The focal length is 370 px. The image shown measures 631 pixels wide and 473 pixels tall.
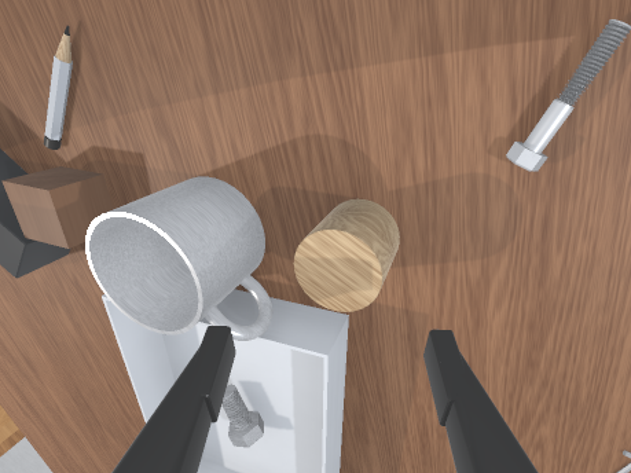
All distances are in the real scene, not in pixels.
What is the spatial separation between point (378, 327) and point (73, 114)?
0.936 feet

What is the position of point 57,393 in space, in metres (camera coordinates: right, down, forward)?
(-0.370, 0.228, 0.526)

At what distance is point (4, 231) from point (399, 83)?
32.2cm

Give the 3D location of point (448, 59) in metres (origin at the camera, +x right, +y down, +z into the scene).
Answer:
(0.068, -0.089, 0.191)

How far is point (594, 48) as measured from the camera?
0.529 ft

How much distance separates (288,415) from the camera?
1.152ft

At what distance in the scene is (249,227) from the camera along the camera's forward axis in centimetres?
26.0

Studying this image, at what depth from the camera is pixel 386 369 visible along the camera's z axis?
285mm

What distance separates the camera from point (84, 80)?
0.927 ft

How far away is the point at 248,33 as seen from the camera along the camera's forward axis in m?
0.23

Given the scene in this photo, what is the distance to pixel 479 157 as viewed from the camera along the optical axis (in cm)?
20.2

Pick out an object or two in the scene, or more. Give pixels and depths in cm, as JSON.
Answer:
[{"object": "mug", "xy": [158, 271], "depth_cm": 28.4}, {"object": "cylinder", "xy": [348, 256], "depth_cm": 19.6}, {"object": "hex key", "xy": [628, 466], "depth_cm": 23.6}, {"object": "bolt", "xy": [564, 105], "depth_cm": 16.9}, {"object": "pencil", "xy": [58, 92], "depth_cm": 28.4}, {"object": "tray", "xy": [282, 400], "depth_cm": 34.5}]

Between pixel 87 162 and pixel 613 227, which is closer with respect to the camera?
pixel 613 227

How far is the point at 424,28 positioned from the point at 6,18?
29.4cm

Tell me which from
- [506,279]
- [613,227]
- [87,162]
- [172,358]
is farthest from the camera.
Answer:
[172,358]

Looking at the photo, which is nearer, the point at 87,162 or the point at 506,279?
the point at 506,279

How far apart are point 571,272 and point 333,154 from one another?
0.519 feet

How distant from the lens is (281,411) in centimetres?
35.2
